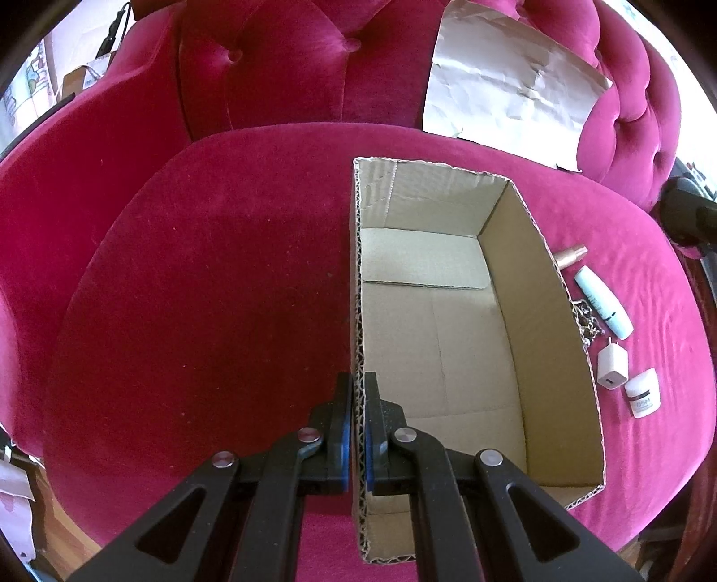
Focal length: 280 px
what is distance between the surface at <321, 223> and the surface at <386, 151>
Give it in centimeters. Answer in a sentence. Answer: I'd say 15.3 cm.
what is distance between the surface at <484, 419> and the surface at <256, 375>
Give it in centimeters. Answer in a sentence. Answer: I'd say 14.5 cm.
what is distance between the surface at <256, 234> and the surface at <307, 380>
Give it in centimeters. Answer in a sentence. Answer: I'd say 13.4 cm.
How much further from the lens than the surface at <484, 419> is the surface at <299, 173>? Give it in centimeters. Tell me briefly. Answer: About 12.3 cm.
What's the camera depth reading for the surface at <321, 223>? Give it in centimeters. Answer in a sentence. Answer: The depth is 22.9 cm.
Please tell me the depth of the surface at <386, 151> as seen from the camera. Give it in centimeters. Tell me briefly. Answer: Around 29.9 cm.
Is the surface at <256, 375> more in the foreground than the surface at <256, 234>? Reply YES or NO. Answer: YES
